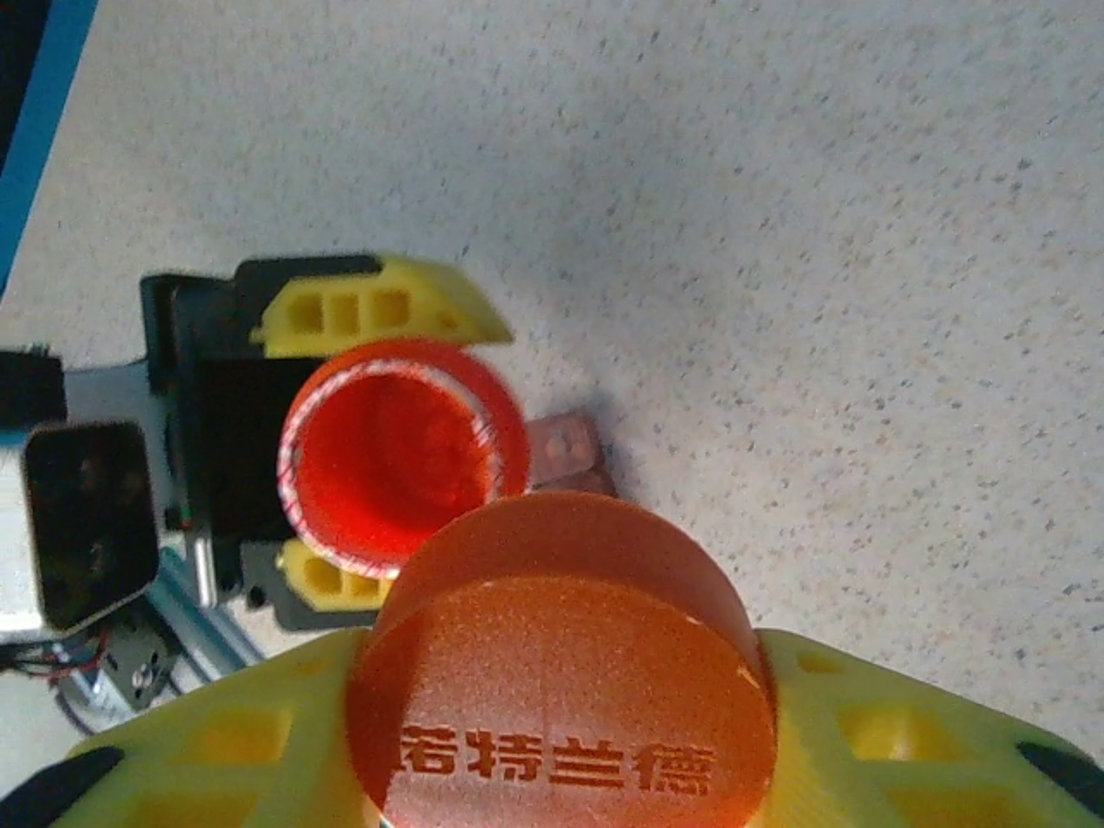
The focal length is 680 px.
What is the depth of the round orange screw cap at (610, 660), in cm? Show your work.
Physical size ≈ 4.5 cm
Edges: (356, 660), (759, 660)
Size in the image = 759 − 356 = 403 px
Depth = focal length × physical size / size in the image = 680 × 4.5 / 403 = 7.6 cm
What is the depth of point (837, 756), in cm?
6.2
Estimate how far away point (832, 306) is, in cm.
29.2
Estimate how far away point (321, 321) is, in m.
0.18
